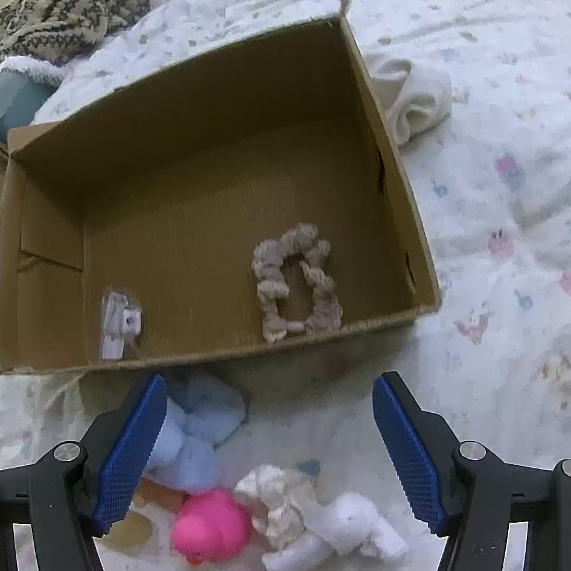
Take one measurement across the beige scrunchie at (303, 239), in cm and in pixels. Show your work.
Real span ≈ 4.8 cm
Opposite edges: (257, 288), (328, 275)
Span in pixels = √((328 − 257)² + (288 − 275)²) = 72 px
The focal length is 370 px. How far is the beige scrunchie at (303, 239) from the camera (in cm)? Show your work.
Depth = focal length × real span / span in pixels = 370 × 4.8 / 72 = 24.7 cm
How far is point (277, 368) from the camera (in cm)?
23.8
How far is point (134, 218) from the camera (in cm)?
31.2
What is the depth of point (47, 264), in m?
0.275
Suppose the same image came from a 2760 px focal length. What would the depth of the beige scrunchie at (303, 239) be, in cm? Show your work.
Depth = focal length × real span / span in pixels = 2760 × 4.8 / 72 = 184.0 cm
